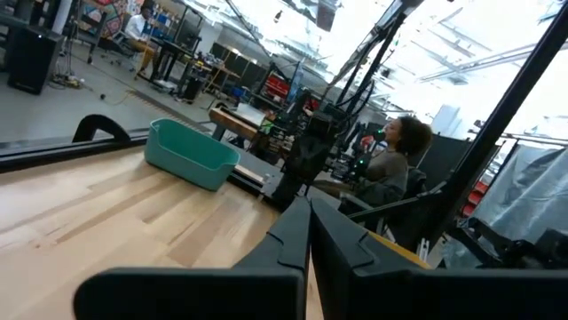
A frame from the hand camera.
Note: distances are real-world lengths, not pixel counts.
The distance from the point at column 366, row 236 to the point at column 499, row 211 is 3.02 m.
Of the point at column 303, row 20 and the point at column 304, row 220, the shallower in depth is the point at column 304, row 220.
The z-distance from the camera to the point at column 499, row 211 is 2.45 m.
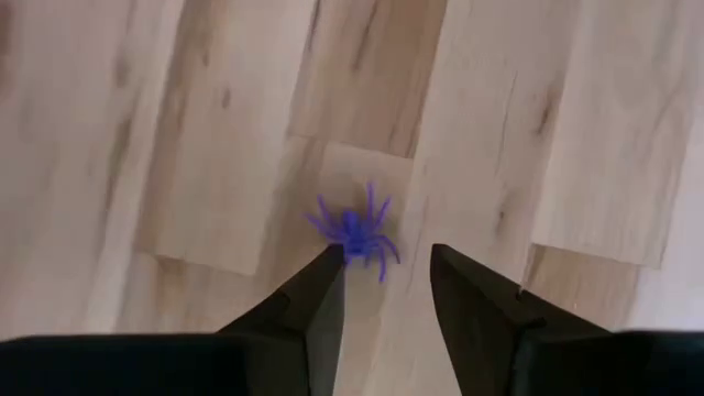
The distance from the point at column 474, row 102 to the point at column 208, row 74 is 0.09 m.
The z-distance from the camera to the point at column 658, row 229 is 0.12 m.
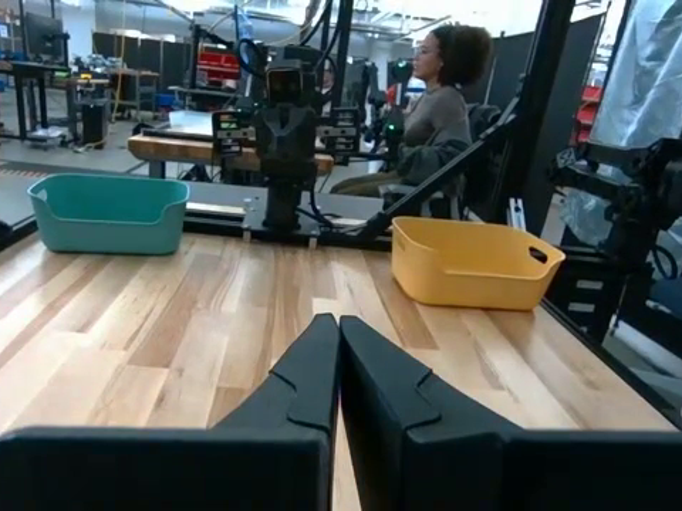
The distance from the point at column 218, row 398 to the point at column 195, row 210 is 0.50 m.
The z-distance from the camera to the point at column 26, row 389 is 0.34 m.
